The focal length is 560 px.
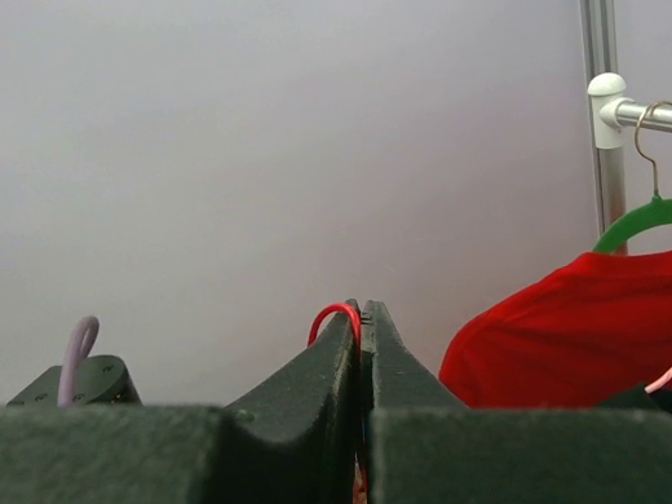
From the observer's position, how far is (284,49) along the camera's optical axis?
0.670 meters

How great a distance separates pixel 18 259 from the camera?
694 millimetres

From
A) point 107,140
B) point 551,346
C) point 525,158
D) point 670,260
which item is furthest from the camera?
point 525,158

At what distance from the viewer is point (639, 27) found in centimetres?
67.3

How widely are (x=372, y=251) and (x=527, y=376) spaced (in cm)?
32.5

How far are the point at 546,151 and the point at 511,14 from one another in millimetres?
199

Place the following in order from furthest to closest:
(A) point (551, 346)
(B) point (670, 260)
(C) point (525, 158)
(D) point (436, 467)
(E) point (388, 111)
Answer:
(C) point (525, 158) → (E) point (388, 111) → (A) point (551, 346) → (B) point (670, 260) → (D) point (436, 467)

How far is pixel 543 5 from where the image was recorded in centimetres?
71.1

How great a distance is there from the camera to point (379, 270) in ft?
2.600

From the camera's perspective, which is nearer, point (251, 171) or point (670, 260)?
point (670, 260)

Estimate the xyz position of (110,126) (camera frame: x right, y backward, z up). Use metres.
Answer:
(-0.258, -0.662, 0.146)

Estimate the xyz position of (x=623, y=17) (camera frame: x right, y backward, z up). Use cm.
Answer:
(38.0, -69.2, 31.0)

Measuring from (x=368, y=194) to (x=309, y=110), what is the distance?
0.137 m

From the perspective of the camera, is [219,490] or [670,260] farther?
[670,260]

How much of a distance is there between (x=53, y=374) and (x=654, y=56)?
73.0 centimetres

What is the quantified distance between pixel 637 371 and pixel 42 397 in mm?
478

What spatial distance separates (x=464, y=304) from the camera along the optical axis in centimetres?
83.9

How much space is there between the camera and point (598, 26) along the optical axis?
0.712 meters

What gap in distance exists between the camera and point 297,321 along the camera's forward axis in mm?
794

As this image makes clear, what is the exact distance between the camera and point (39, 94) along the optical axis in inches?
25.11

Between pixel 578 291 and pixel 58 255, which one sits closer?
pixel 578 291

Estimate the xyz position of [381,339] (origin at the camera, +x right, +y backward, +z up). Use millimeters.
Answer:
(9, -111, -17)

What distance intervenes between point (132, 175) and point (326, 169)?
235 millimetres
